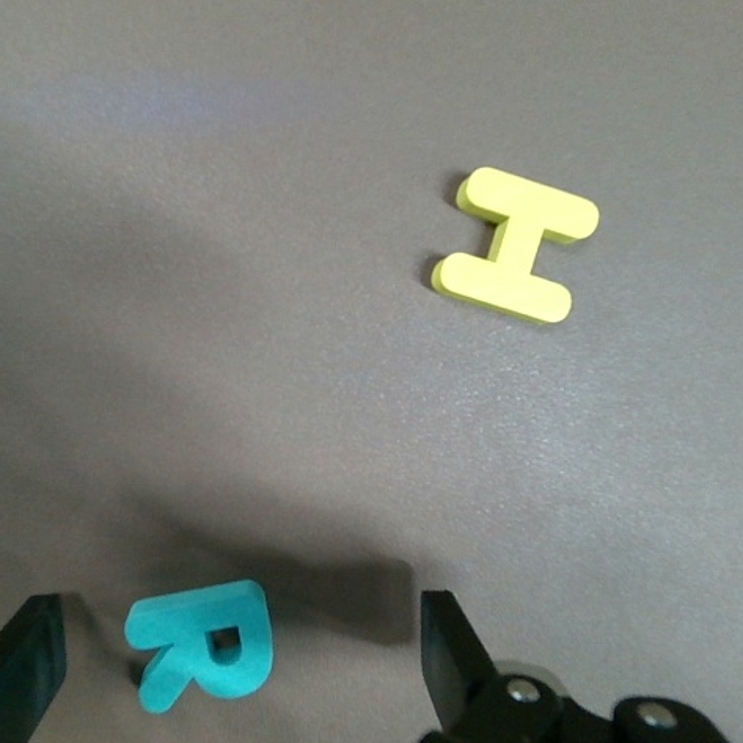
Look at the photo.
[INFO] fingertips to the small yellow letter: 5 in
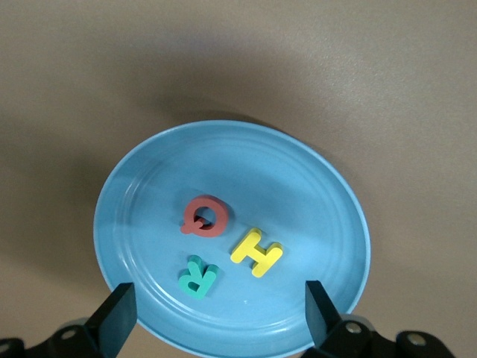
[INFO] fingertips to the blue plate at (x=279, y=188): 3 in
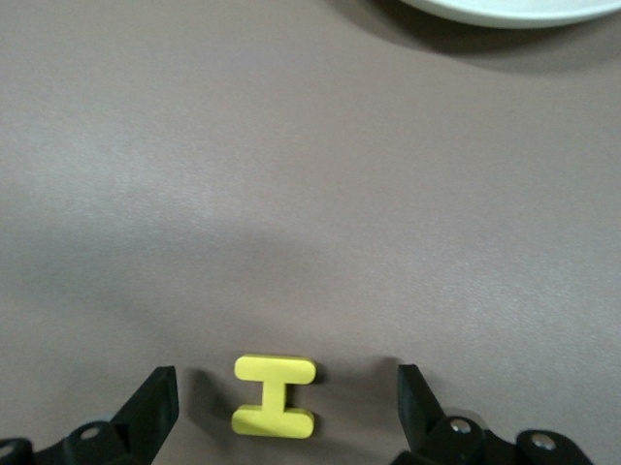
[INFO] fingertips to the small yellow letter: 1 in
